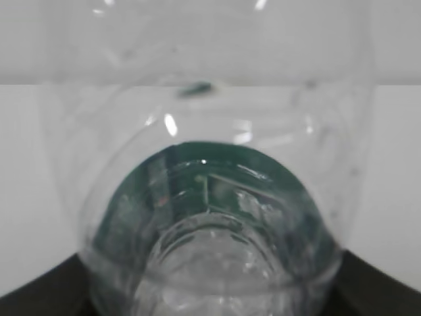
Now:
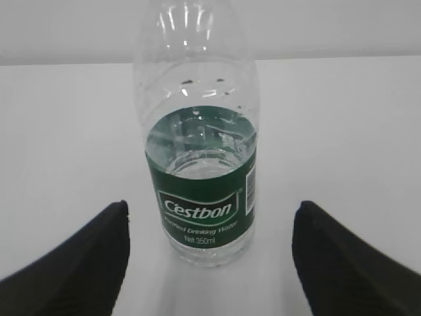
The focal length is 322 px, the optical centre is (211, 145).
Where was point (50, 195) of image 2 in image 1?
out of view
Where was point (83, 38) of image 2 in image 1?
[59, 48]
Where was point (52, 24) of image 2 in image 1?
[22, 29]
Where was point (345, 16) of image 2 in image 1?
[383, 26]
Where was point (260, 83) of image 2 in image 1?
[278, 107]
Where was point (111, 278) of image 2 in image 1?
on the gripper
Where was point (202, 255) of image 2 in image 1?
out of view
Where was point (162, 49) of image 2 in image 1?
[155, 62]
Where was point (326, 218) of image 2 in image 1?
on the gripper
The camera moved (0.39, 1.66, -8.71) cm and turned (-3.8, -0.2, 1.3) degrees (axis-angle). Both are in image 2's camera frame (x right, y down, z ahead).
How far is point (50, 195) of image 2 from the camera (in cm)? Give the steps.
Same point in image 1: out of view, so can't triangulate
Depth ~ 25.3 cm
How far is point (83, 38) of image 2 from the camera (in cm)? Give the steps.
Same point in image 1: (59, 48)
Lens distortion: small
Corrected for the turn = (59, 48) rotated by (3.8, 0.2, -1.3) degrees = (55, 28)
Disparity in x = 55 - 83 = -28 px
Pixels from centre = 55 - 211 = -156 px
Depth = (focal length * move right - pixels from centre * move ahead) / disparity = (322 * 0.39 - (-156) * (-8.71)) / (-28) = (125.58 - 1358.76) / (-28) = -1233.18 / (-28) = 44.0 cm
